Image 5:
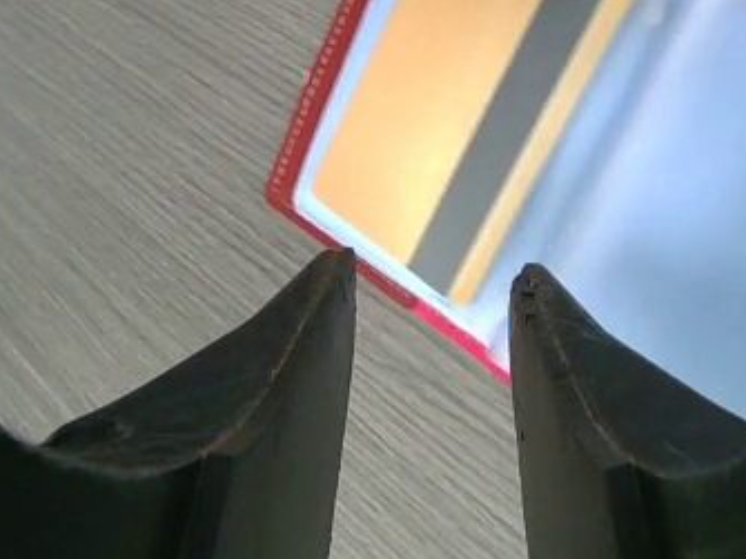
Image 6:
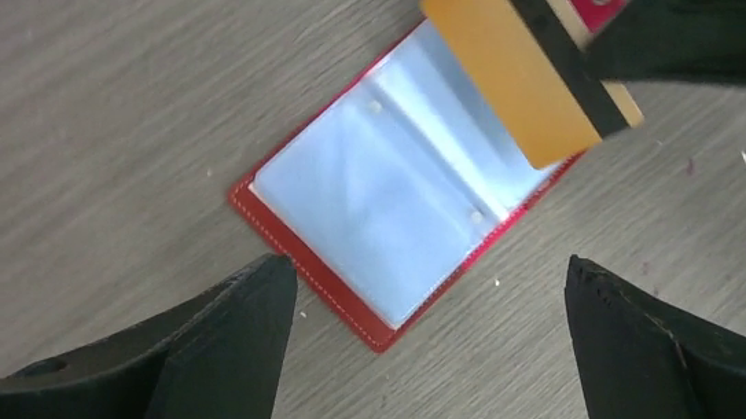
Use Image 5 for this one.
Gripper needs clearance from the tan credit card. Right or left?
Left.

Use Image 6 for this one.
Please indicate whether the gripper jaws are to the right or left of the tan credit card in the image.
Left.

